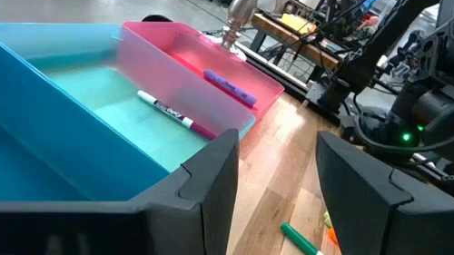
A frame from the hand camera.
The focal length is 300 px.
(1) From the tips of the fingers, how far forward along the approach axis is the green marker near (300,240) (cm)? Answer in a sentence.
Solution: The forward offset of the green marker near (300,240) from the gripper's fingertips along the gripper's pointing direction is 15.1 cm.
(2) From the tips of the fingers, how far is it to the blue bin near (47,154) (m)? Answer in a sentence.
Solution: The distance from the fingertips to the blue bin near (47,154) is 0.248 m.
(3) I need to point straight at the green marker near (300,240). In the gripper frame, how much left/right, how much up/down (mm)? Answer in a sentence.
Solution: The in-plane displacement from the gripper axis to the green marker near (300,240) amounts to 38 mm to the right and 204 mm down.
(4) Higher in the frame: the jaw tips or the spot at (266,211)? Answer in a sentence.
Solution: In the frame, the jaw tips appear higher than the spot at (266,211).
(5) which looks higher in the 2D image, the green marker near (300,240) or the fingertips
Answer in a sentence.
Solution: The fingertips are higher in the 2D image.
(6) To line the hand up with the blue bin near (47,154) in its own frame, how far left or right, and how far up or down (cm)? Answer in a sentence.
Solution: The in-plane displacement from the gripper axis to the blue bin near (47,154) amounts to 19.6 cm to the left and 8.4 cm down.
